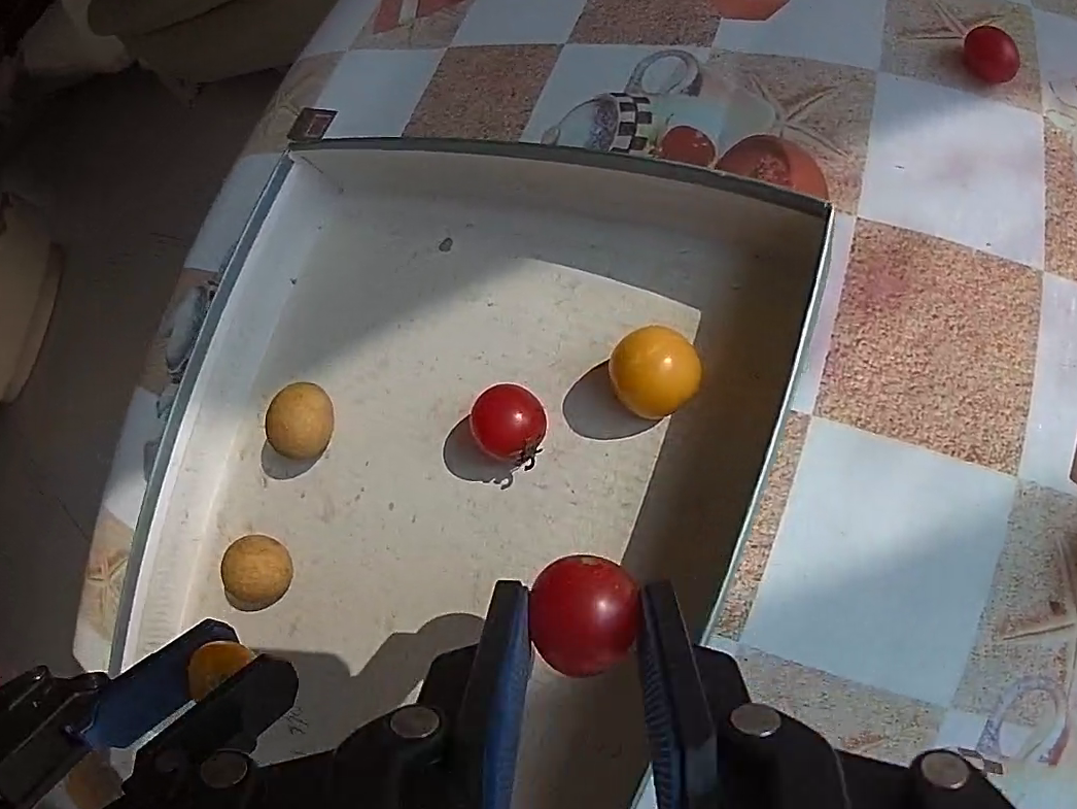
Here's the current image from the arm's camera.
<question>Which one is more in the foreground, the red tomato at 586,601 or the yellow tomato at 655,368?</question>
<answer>The red tomato is closer to the camera.</answer>
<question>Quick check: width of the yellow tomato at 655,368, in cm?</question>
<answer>Somewhere near 2.4cm.</answer>
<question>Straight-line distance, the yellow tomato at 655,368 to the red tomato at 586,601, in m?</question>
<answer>~0.072m</answer>
